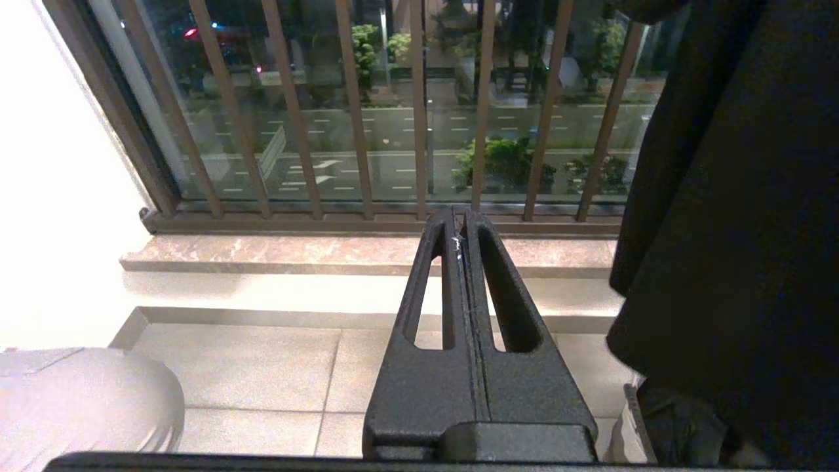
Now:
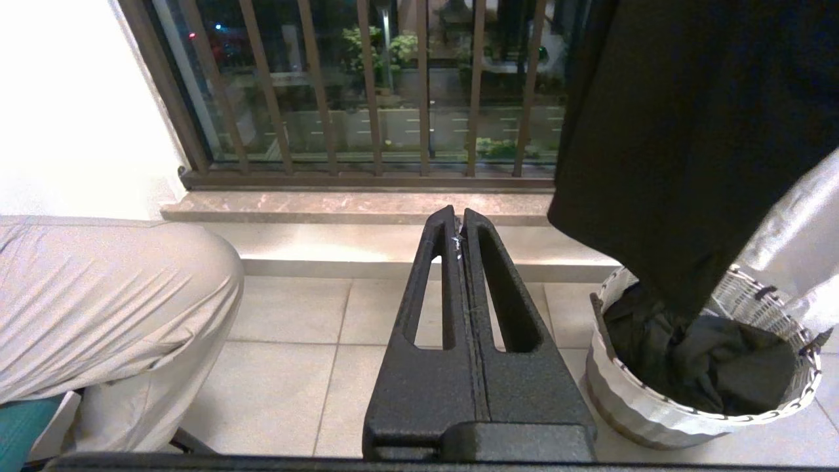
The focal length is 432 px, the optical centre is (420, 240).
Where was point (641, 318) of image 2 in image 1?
[684, 412]
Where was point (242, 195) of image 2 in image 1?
[213, 240]
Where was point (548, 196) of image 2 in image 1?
[564, 242]
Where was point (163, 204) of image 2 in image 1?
[123, 252]
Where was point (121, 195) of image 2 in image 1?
[70, 245]
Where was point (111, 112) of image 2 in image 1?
[52, 153]
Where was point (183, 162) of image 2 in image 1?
[147, 203]
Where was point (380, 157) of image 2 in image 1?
[370, 195]
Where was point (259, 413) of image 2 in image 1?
out of view
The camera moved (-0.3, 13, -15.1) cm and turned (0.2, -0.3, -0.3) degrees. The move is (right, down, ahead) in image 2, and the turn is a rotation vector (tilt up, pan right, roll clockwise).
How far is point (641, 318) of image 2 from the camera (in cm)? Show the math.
Same point in image 1: (684, 412)
Lens distortion: small
Without the rotation = (684, 412) rotated by (-0.2, 0.3, 0.3) degrees = (687, 416)
Shift in y = 416 − 318 = 98 px
Pixels from centre = 416 − 240 = 176 px
Depth = (focal length × move down − pixels from centre × move ahead) / shift = (432 × 13 − 176 × (-15.1)) / 98 = (5616 − (-2657.6)) / 98 = 8273.6 / 98 = 84.4 cm
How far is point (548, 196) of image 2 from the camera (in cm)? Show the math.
Same point in image 1: (564, 242)
Lens distortion: small
Without the rotation = (564, 242) rotated by (-0.2, 0.3, 0.3) degrees = (567, 244)
Shift in y = 244 − 196 = 48 px
Pixels from centre = 244 − 240 = 4 px
Depth = (focal length × move down − pixels from centre × move ahead) / shift = (432 × 13 − 4 × (-15.1)) / 48 = (5616 − (-60.4)) / 48 = 5676.4 / 48 = 118.3 cm
